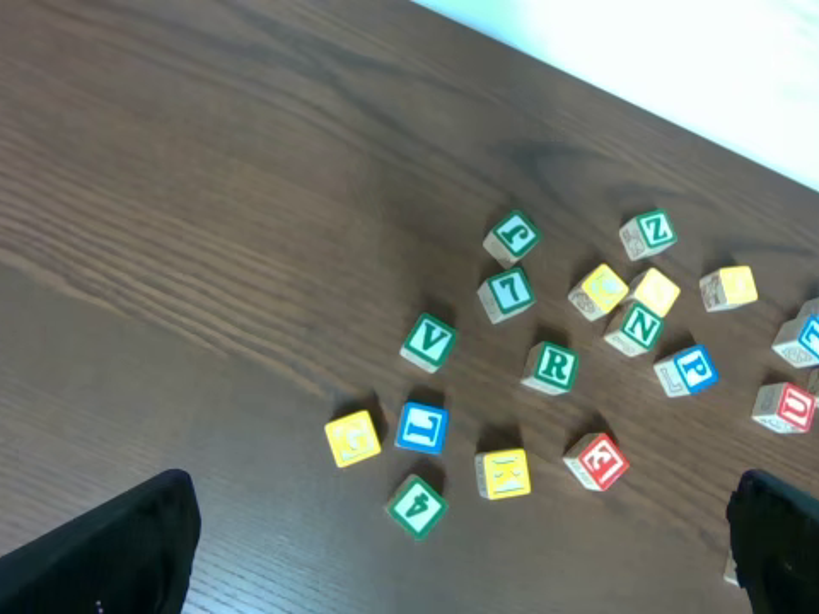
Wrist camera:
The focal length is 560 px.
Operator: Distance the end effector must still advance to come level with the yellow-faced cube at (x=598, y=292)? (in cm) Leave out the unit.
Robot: 31.9
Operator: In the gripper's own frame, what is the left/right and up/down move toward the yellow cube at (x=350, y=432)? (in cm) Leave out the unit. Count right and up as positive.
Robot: -7.2, -16.5
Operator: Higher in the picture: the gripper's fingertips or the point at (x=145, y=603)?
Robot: the gripper's fingertips
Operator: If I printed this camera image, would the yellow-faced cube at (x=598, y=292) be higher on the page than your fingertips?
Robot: yes
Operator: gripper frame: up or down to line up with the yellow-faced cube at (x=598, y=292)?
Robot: down
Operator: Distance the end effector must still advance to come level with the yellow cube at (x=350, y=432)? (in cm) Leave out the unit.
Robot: 22.4
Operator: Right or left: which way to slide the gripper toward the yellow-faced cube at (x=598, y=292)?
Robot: right
